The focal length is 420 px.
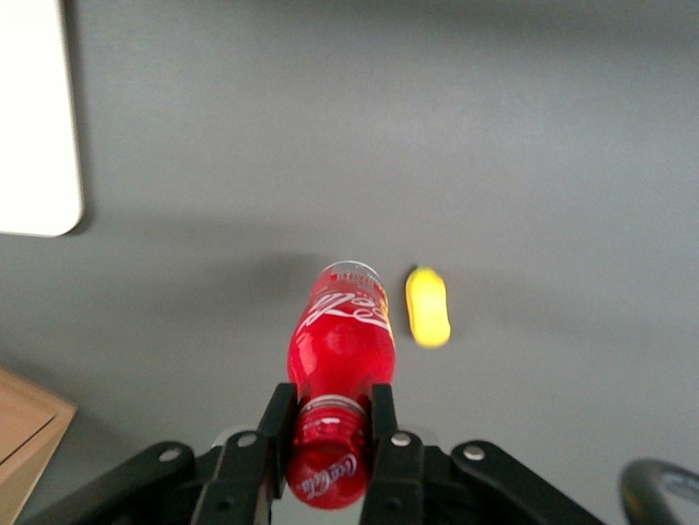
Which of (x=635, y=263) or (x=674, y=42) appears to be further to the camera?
(x=635, y=263)

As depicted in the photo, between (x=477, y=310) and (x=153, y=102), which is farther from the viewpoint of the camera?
(x=477, y=310)

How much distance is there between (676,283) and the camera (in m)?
0.470

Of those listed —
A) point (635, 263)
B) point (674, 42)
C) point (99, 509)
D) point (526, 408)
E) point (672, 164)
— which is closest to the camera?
point (99, 509)

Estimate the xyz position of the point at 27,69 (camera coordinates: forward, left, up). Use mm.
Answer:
(403, 315, 187)

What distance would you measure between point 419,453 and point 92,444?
0.587m

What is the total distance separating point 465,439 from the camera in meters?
0.532

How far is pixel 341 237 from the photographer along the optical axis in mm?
454

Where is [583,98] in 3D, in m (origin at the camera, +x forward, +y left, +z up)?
(0.413, -0.227, 0.162)

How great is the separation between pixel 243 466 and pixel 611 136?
0.468 m

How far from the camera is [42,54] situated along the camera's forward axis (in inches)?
15.68

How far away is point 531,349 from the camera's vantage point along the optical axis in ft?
1.621

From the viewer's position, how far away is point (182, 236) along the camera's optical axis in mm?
454

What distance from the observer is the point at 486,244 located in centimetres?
45.6

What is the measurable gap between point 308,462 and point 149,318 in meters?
0.425

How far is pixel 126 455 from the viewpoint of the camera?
539 mm

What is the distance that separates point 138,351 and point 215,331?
9.8 cm

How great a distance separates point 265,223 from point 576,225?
33.3 cm

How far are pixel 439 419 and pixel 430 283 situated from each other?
19.9 cm

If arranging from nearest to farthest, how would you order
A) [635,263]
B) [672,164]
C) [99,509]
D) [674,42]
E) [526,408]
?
[99,509] → [674,42] → [672,164] → [635,263] → [526,408]

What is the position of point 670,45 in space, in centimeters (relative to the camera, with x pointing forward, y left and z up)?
(40.0, -30.2, 20.8)

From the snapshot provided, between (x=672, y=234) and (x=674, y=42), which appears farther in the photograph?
(x=672, y=234)

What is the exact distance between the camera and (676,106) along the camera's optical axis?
416 millimetres
